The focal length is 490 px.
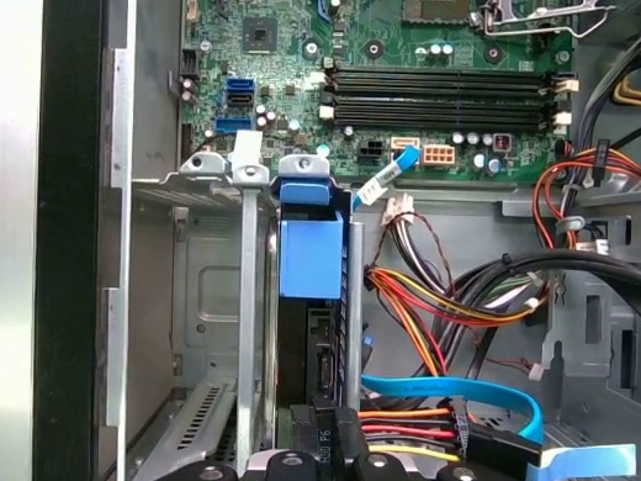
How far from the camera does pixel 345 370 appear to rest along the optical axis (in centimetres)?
17.7

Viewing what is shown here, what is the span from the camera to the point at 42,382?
14.5 centimetres

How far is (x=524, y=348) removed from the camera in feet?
1.076

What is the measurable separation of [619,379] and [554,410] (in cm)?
4.6

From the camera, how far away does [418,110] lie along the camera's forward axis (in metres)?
0.303

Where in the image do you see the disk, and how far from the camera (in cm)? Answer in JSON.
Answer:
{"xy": [311, 258], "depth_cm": 16.5}

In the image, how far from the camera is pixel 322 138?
0.305m

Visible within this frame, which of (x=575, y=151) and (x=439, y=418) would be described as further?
(x=575, y=151)

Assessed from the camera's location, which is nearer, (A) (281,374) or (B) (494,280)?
(A) (281,374)

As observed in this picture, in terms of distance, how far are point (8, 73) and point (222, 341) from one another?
22.9cm

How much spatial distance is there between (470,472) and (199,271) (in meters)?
0.242

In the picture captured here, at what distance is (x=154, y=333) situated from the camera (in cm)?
26.4

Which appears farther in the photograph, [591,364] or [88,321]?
[591,364]

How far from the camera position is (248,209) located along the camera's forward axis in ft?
0.549

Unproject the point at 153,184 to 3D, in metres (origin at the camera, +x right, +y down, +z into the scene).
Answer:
(-0.058, -0.020, 0.167)

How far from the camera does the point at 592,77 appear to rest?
0.322 m

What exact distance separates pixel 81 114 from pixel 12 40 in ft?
0.760

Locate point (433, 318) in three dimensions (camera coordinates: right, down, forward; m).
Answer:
(0.067, 0.046, 0.293)
